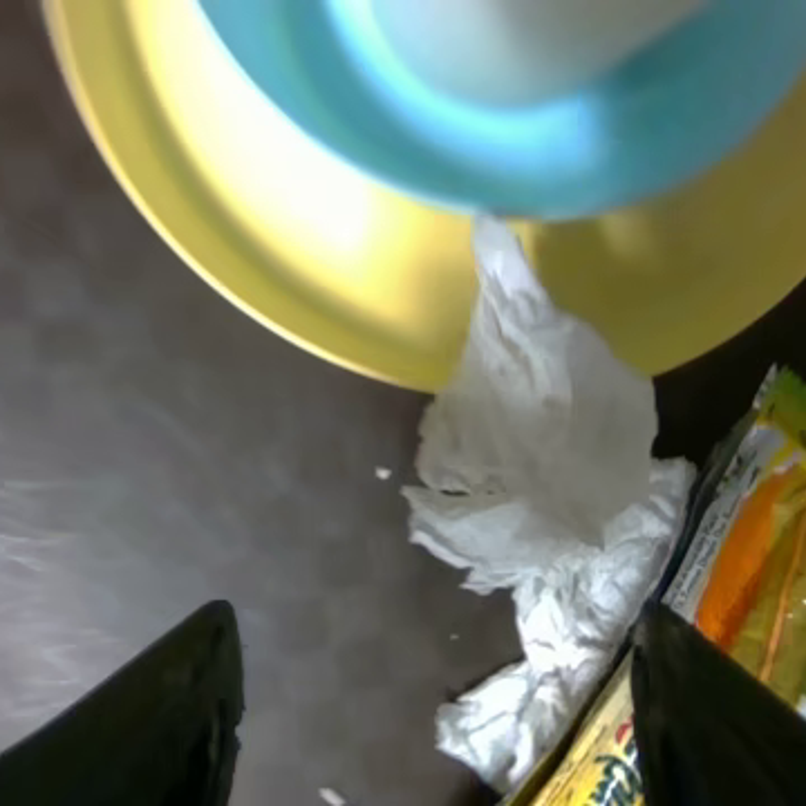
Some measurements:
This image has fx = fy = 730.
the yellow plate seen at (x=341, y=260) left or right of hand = Left
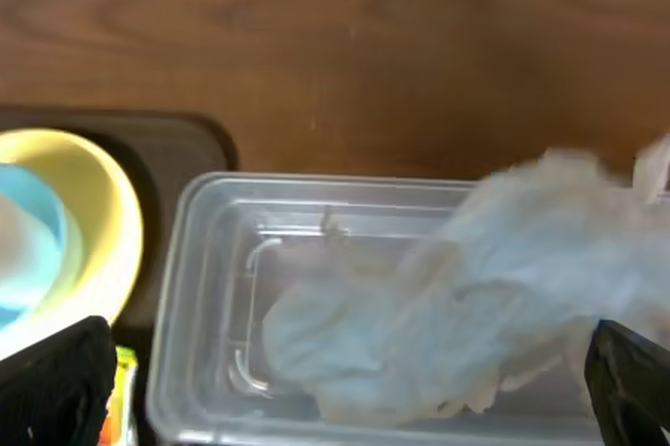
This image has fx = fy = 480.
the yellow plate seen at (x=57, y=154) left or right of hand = Left
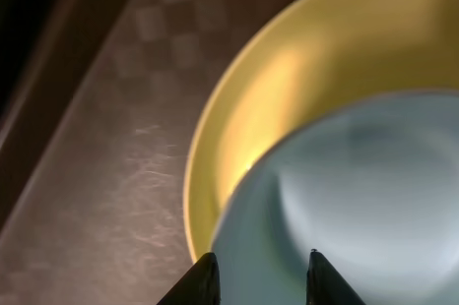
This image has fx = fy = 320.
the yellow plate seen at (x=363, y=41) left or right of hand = Right
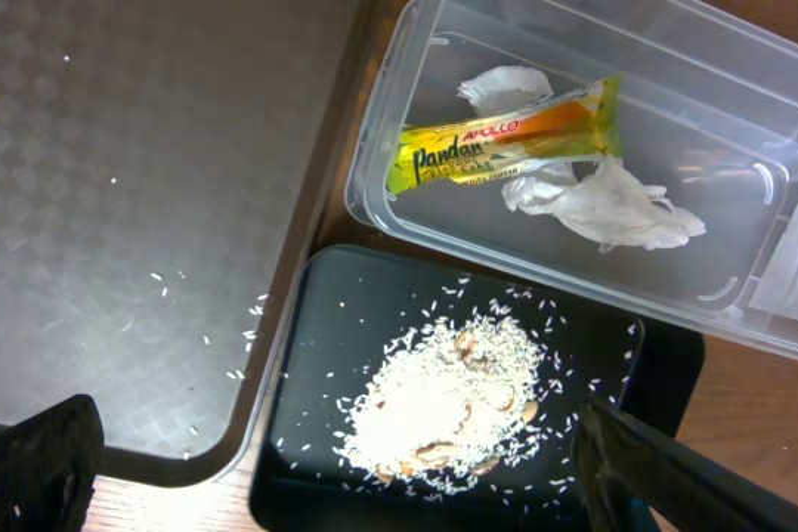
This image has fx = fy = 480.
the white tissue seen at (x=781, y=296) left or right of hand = Right
